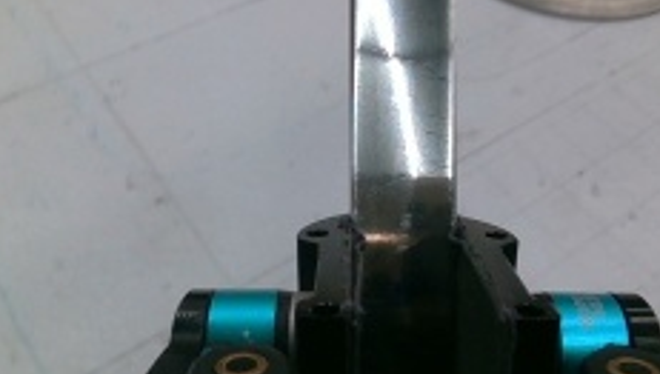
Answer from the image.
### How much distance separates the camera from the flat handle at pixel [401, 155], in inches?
From the viewpoint of this photo, the flat handle at pixel [401, 155] is 3.4 in away.

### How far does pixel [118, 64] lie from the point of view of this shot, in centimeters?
The distance between the lens and pixel [118, 64] is 27.1 cm.

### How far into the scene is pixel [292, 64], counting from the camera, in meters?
The z-distance from the camera to pixel [292, 64] is 0.274 m.

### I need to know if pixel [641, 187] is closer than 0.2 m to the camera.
Nope

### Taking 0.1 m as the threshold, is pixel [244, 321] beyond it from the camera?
Nope

